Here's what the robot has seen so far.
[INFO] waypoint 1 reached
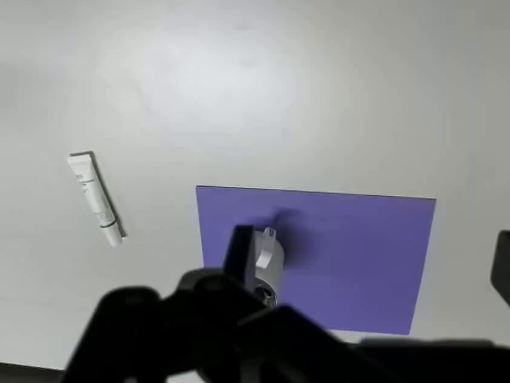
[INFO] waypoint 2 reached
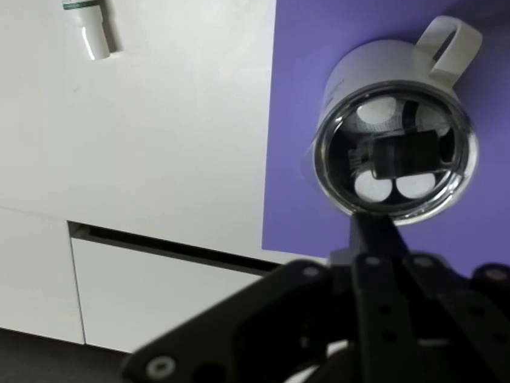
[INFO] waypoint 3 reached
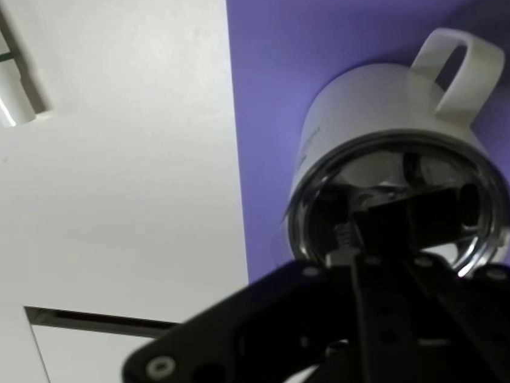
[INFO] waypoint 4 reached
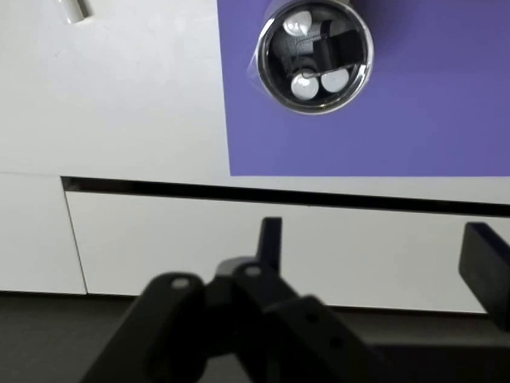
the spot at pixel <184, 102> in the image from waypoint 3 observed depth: 260 mm
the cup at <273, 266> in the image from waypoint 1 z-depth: 589 mm
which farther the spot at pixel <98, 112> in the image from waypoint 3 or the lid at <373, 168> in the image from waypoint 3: the spot at pixel <98, 112> in the image from waypoint 3
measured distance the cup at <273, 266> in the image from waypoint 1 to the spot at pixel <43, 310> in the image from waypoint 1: 451 mm
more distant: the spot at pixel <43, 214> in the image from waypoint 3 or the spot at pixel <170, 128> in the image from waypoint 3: the spot at pixel <43, 214> in the image from waypoint 3
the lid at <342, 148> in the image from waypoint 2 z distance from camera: 237 mm
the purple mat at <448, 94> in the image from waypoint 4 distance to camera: 421 mm
